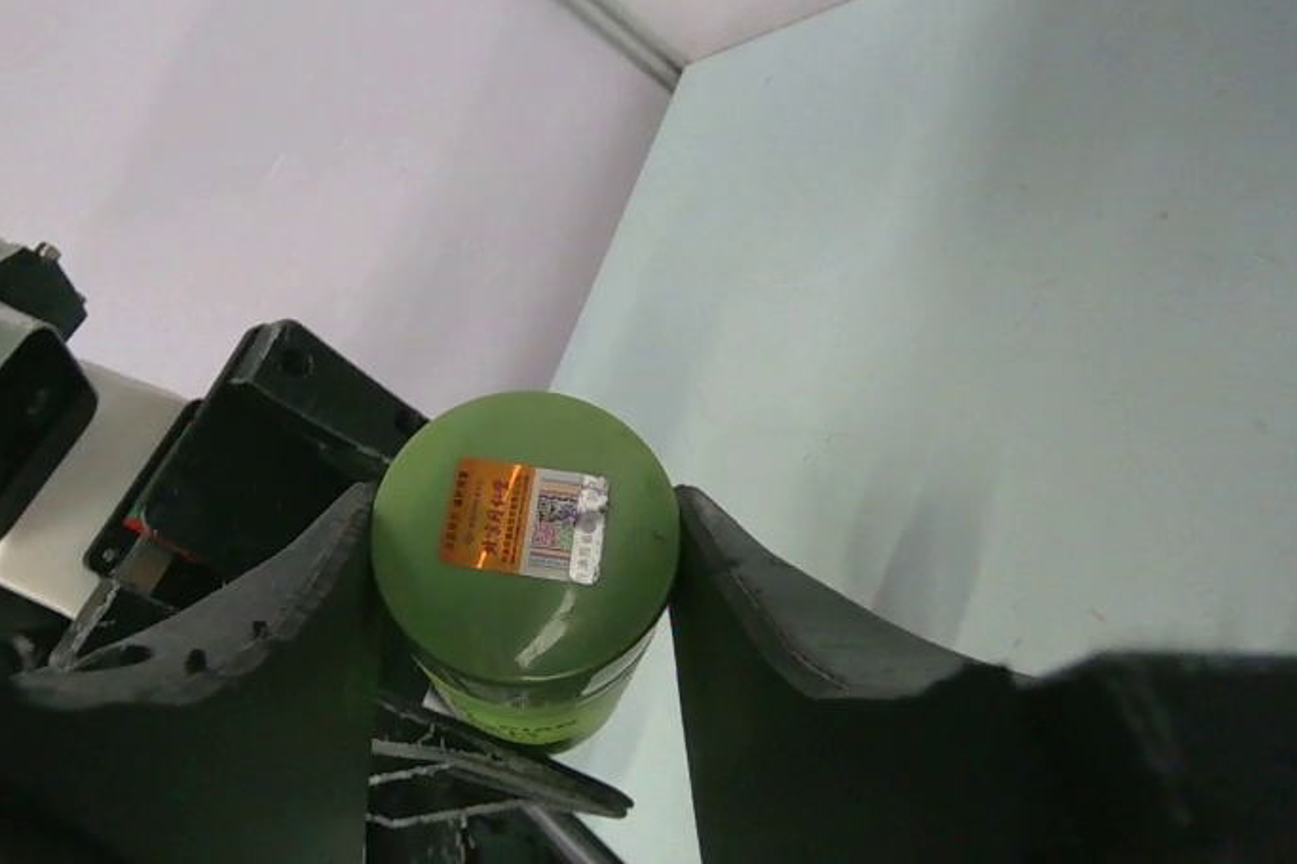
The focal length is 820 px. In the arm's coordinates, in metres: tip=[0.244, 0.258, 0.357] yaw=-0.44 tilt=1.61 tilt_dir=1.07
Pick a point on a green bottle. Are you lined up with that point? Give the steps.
Green bottle: pixel (526, 513)
Going straight down, the gripper lands at: (1255, 843)
Error right in the image ≈ 0.016 m (as if seen from straight overhead; perspective puts the point's pixel left of the landing spot)
Error up in the image ≈ -0.018 m (as if seen from straight overhead; perspective puts the point's pixel above the landing spot)
Image right, in the arm's axes = (cos(yaw), sin(yaw)) = (cos(-0.44), sin(-0.44)) = (0.905, -0.426)
Image up, in the arm's axes = (-sin(yaw), cos(yaw)) = (0.426, 0.905)
Move = error right * image right + error up * image up = 0.016 * (0.905, -0.426) + (-0.018) * (0.426, 0.905) = (0.007, -0.023) m
New position = tip + move = (0.244, 0.258) + (0.007, -0.023) = (0.251, 0.235) m
Length of the move = sqrt(0.007^2 + (-0.023)^2) = 0.024 m
Lined up (within 0.02 m)? 0.024 >= 0.02, so no
